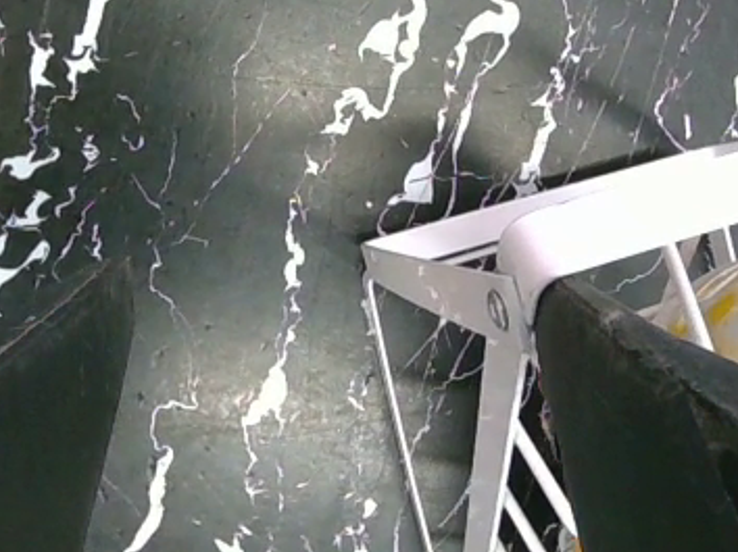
Question: By how much, and which way, is the dish rack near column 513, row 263 off to the side of the gripper in millimeters?
Answer: 33 to the right

